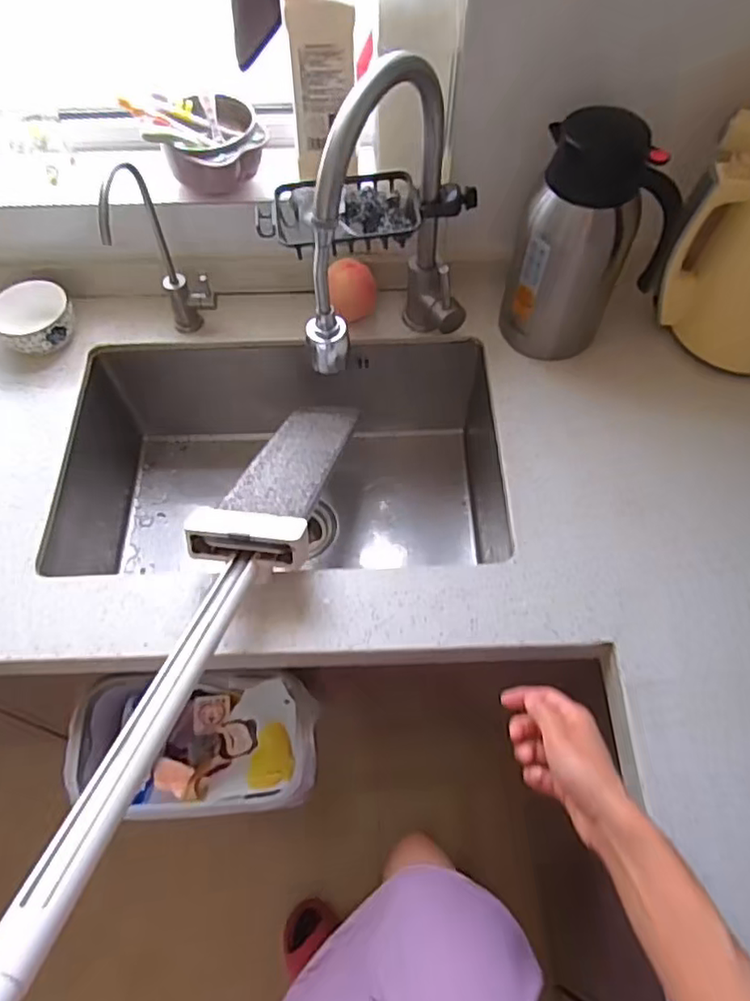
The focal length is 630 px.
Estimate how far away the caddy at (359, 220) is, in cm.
74.4
